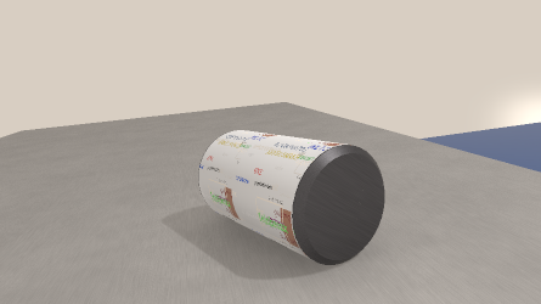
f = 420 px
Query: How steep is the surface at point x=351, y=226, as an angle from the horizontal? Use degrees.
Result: 90°
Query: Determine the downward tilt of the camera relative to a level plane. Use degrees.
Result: 11°
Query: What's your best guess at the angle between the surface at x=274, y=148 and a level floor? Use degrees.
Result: 24°
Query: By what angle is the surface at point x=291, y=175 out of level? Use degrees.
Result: 50°
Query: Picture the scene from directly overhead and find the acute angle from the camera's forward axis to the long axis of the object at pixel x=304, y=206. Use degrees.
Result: 32°
